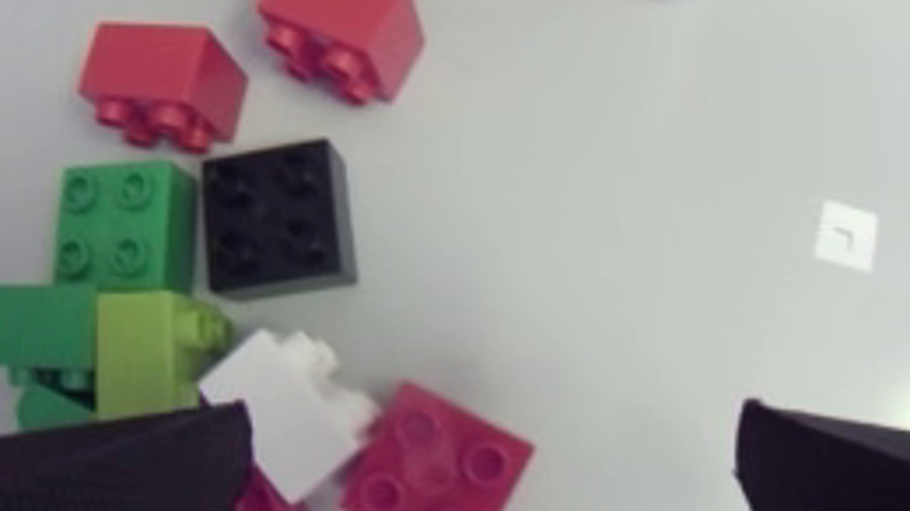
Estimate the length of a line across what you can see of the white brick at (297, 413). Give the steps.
True span ≈ 3.3 cm
Edge pixels: (239, 340), (342, 469)
Span in pixels = √((342 - 239)² + (469 - 340)²) = 165 px
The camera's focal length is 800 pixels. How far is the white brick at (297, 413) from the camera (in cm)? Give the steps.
Depth = focal length × true span / span in pixels = 800 × 3.3 / 165 = 16.0 cm
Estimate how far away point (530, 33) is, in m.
0.203
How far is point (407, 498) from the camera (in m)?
0.158
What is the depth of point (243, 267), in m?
0.169
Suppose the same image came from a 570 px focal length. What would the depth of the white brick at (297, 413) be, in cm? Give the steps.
Depth = focal length × true span / span in pixels = 570 × 3.3 / 165 = 11.4 cm
